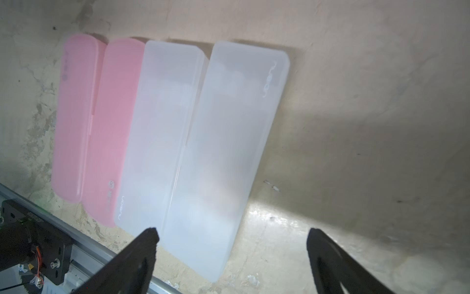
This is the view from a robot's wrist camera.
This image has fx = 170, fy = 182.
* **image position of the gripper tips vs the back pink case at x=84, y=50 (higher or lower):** lower
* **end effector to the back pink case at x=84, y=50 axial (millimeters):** 188
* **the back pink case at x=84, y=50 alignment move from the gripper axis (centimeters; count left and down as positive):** [+20, -10]
